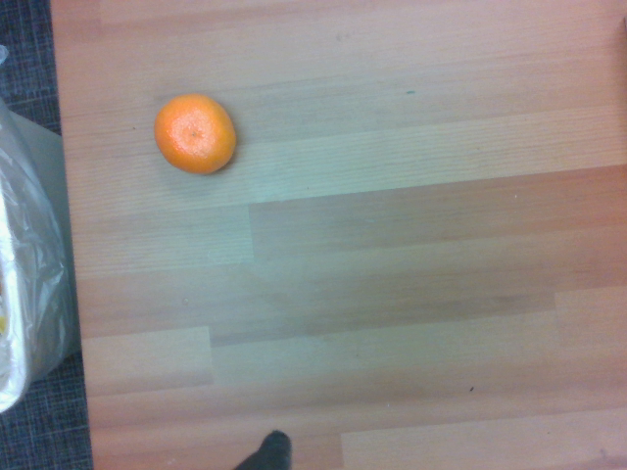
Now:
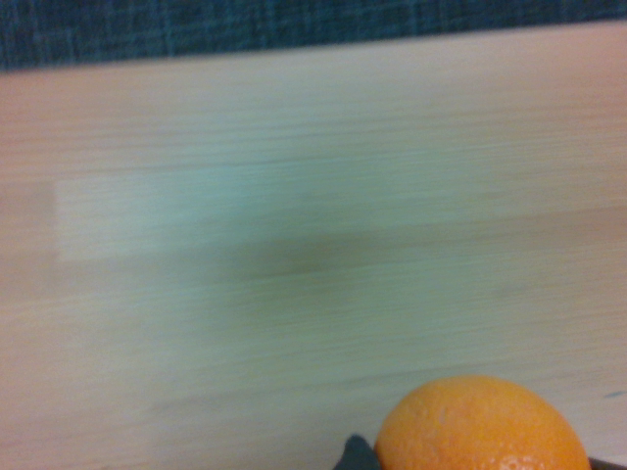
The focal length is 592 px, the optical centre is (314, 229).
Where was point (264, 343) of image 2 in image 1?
[210, 78]
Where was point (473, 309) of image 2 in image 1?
[322, 60]
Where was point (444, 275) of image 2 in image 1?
[306, 41]
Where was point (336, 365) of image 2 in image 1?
[249, 91]
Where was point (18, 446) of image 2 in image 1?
[81, 132]
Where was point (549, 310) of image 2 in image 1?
[363, 60]
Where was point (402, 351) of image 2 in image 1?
[284, 83]
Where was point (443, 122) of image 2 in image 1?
out of view
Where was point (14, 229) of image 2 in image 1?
[82, 17]
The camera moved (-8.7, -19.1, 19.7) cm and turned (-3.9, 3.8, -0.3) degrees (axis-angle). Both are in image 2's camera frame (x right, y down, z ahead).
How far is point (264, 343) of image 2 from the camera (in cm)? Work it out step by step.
Match in image 1: (210, 78)
Lens distortion: small
With the camera's turn undone = (210, 78) rotated by (3.9, -3.8, 0.3) degrees = (167, 31)
Parallax in y = 31 - 343 = -312 px
Pixels from centre = 31 - 229 = -198 px
Depth = (focal length × move down - pixels from centre × move ahead) / parallax = (592 × (-19.1) - (-198) × 19.7) / (-312) = (-11307.2 - (-3900.6)) / (-312) = -7406.6 / (-312) = 23.7 cm
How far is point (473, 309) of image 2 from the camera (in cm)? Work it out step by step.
Match in image 1: (322, 60)
Lens distortion: small
With the camera's turn undone = (322, 60) rotated by (3.9, -3.8, 0.3) degrees = (283, 15)
Parallax in y = 15 - 309 = -294 px
Pixels from centre = 15 - 229 = -214 px
Depth = (focal length × move down - pixels from centre × move ahead) / parallax = (592 × (-19.1) - (-214) × 19.7) / (-294) = (-11307.2 - (-4215.8)) / (-294) = -7091.4 / (-294) = 24.1 cm
